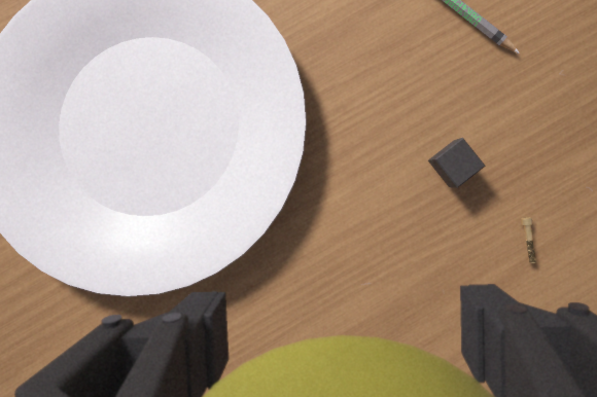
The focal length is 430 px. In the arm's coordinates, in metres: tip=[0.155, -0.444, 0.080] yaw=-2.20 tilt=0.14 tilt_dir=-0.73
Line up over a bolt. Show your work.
Bolt: pixel (529, 238)
Going straight down, the gripper lands at: (338, 251)
Error right in the picture ≈ 0.110 m
Error up in the picture ≈ 0.006 m
Picture right, in the arm's axes = (cos(yaw), sin(yaw)) = (cos(-2.20), sin(-2.20)) = (-0.589, -0.808)
Picture up, in the arm's axes = (-sin(yaw), cos(yaw)) = (0.808, -0.589)
Move = error right * picture right + error up * picture up = 0.110 * (-0.589, -0.808) + 0.006 * (0.808, -0.589) = (-0.060, -0.092) m
New position = tip + move = (0.155, -0.444) + (-0.060, -0.092) = (0.095, -0.536) m
Distance to move = sqrt((-0.060)^2 + (-0.092)^2) = 0.110 m
Lined up to begin with (within 0.02 m)? 0.110 >= 0.02, so no
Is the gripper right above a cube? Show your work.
Cube: pixel (456, 163)
Going straight down, the gripper lands at: (338, 251)
Error right in the picture ≈ 0.066 m
Error up in the picture ≈ 0.049 m
Picture right, in the arm's axes = (cos(yaw), sin(yaw)) = (cos(-2.20), sin(-2.20)) = (-0.589, -0.808)
Picture up, in the arm's axes = (-sin(yaw), cos(yaw)) = (0.808, -0.589)
Move = error right * picture right + error up * picture up = 0.066 * (-0.589, -0.808) + 0.049 * (0.808, -0.589) = (0.001, -0.082) m
New position = tip + move = (0.155, -0.444) + (0.001, -0.082) = (0.156, -0.526) m
Distance to move = sqrt(0.001^2 + (-0.082)^2) = 0.082 m
Lined up (within 0.02 m)? 0.082 >= 0.02, so no
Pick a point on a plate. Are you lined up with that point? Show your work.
Plate: pixel (136, 127)
Going straight down, the gripper lands at: (338, 251)
Error right in the picture ≈ -0.117 m
Error up in the picture ≈ 0.076 m
Picture right, in the arm's axes = (cos(yaw), sin(yaw)) = (cos(-2.20), sin(-2.20)) = (-0.589, -0.808)
Picture up, in the arm's axes = (-sin(yaw), cos(yaw)) = (0.808, -0.589)
Move = error right * picture right + error up * picture up = -0.117 * (-0.589, -0.808) + 0.076 * (0.808, -0.589) = (0.130, 0.050) m
New position = tip + move = (0.155, -0.444) + (0.130, 0.050) = (0.285, -0.394) m
Distance to move = sqrt(0.130^2 + 0.050^2) = 0.139 m
Lined up (within 0.02 m)? 0.139 >= 0.02, so no
